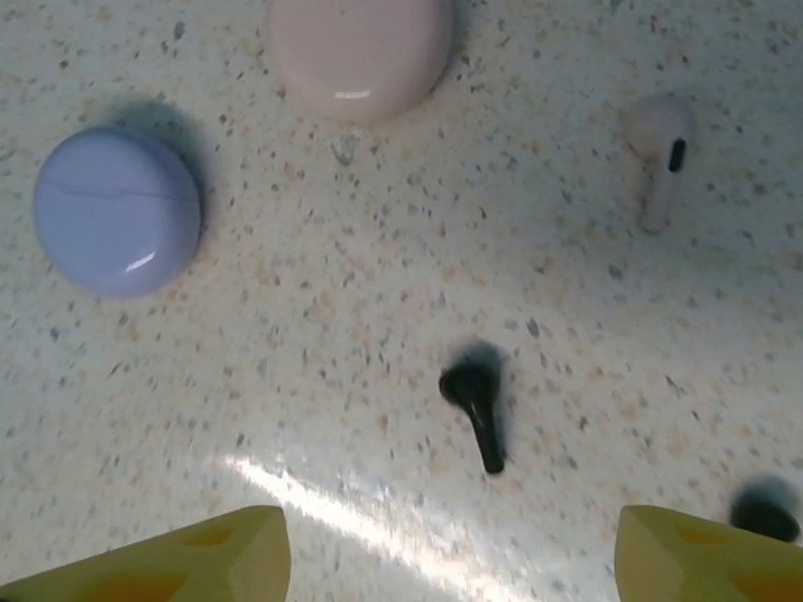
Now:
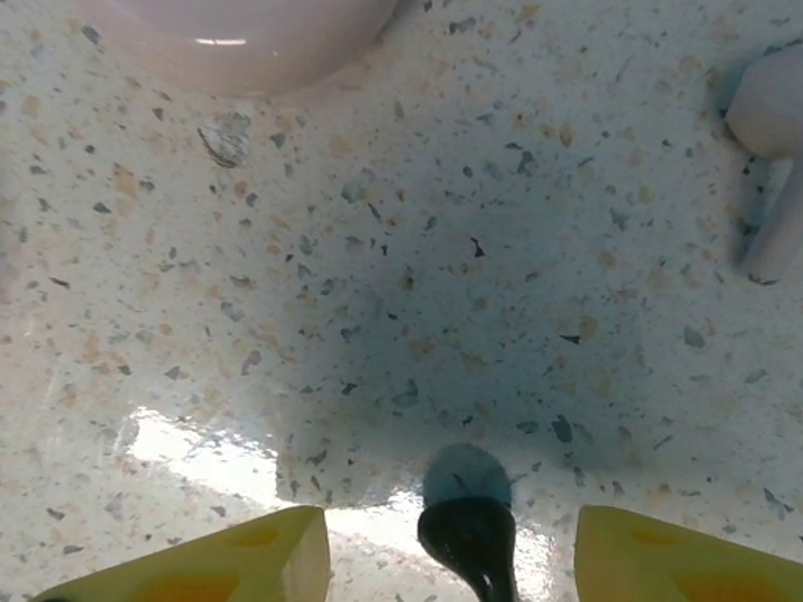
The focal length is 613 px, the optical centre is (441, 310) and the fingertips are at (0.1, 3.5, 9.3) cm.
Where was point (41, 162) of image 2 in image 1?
[247, 162]
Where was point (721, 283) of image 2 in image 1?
[630, 236]
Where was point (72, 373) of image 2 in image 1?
[247, 283]
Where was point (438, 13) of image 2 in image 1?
[465, 80]
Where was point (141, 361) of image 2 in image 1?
[287, 276]
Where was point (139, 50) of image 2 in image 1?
[305, 101]
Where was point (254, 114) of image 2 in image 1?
[362, 136]
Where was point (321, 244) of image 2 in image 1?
[393, 210]
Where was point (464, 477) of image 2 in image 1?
[469, 355]
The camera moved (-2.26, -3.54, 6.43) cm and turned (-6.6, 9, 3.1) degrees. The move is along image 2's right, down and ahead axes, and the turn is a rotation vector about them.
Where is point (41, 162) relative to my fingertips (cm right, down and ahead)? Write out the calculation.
Match in image 1: (247, 162)
Lens distortion: small
Corrected for the turn = (247, 162) rotated by (6.6, -9, -3.1) degrees = (114, 86)
Parallax in y = 86 - 162 = -76 px
Pixels from centre = 86 - 310 = -224 px
Depth = (focal length · move down - pixels from centre · move ahead) / parallax = (613 · (-3.54) - (-224) · 6.43) / (-76) = (-2170.02 - (-1440.32)) / (-76) = -729.7 / (-76) = 9.6 cm
Right of the camera = (x - centre x) · depth / focal length = (41 - 441) · 9.6 / 613 = -6.3 cm
Down from the camera = (y - centre y) · depth / focal length = (162 - 310) · 9.6 / 613 = -2.3 cm
Offset = (right, down, depth) - fingertips = (-6.3, -2.3, 9.6) - (0.1, 3.5, 9.3) = (-6.4, -5.8, 0.3) cm
Is that point where the fingertips would close? no
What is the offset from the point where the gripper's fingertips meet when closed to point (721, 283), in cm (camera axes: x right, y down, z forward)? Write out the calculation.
Match in image 1: (630, 236)
Lens distortion: small
Corrected for the turn = (630, 236) rotated by (6.6, -9, -3.1) degrees = (525, 159)
Parallax in x = 525 - 721 = -196 px
Pixels from centre = 525 - 441 = 84 px
Depth = (focal length · move right - pixels from centre · move ahead) / parallax = (613 · (-2.26) - 84 · 6.43) / (-196) = (-1385.38 - 540.12) / (-196) = -1925.5 / (-196) = 9.8 cm
Right of the camera = (x - centre x) · depth / focal length = (721 - 441) · 9.8 / 613 = 4.5 cm
Down from the camera = (y - centre y) · depth / focal length = (283 - 310) · 9.8 / 613 = -0.4 cm
Offset = (right, down, depth) - fingertips = (4.5, -0.4, 9.8) - (0.1, 3.5, 9.3) = (4.4, -3.9, 0.5) cm
Is that point where the fingertips would close? no
